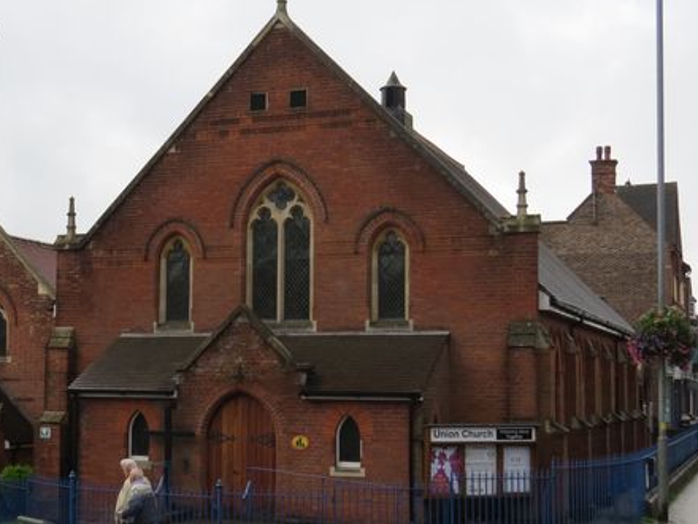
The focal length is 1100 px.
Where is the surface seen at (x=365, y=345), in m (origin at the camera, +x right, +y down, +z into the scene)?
(0.35, 1.73, 22.77)

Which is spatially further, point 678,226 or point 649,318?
point 678,226

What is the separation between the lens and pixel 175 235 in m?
25.4

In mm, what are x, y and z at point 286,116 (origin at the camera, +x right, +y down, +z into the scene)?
(-1394, -3225, 24372)

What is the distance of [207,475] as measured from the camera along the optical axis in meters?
22.3

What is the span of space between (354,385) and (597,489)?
498 centimetres

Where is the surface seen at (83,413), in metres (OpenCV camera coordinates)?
(-5.88, 3.35, 23.97)

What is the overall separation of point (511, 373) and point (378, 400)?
2996 mm

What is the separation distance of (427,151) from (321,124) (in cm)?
256

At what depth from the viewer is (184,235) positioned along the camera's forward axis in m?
25.2

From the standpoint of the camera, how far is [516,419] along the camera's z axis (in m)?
21.8

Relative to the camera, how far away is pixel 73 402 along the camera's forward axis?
84.2 feet

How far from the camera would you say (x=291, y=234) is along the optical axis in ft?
80.1

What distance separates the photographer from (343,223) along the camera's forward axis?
933 inches

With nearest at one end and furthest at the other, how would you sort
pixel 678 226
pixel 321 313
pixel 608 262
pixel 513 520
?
pixel 513 520
pixel 321 313
pixel 608 262
pixel 678 226

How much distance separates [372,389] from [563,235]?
1308 inches

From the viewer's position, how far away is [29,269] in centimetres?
2907

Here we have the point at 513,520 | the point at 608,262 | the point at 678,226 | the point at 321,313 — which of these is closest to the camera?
the point at 513,520

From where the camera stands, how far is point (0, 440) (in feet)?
89.2

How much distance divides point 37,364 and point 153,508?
13403 millimetres

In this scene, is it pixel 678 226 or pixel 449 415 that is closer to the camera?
pixel 449 415

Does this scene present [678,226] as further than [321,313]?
Yes

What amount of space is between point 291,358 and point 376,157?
4853mm
